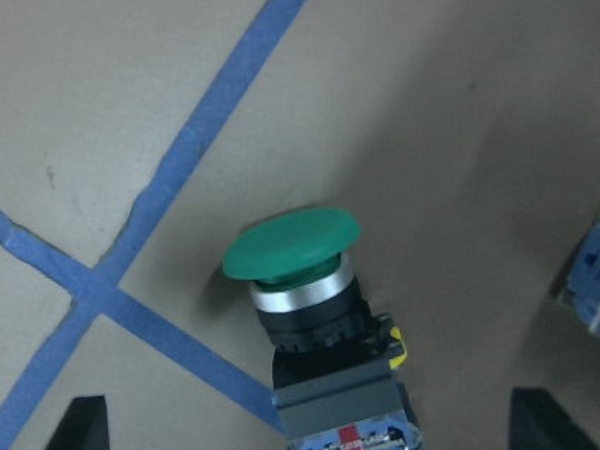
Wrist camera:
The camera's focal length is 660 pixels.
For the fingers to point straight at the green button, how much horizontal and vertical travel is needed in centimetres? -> Left: 0 centimetres, then up: 4 centimetres.
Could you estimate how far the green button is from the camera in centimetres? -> Around 17 centimetres.
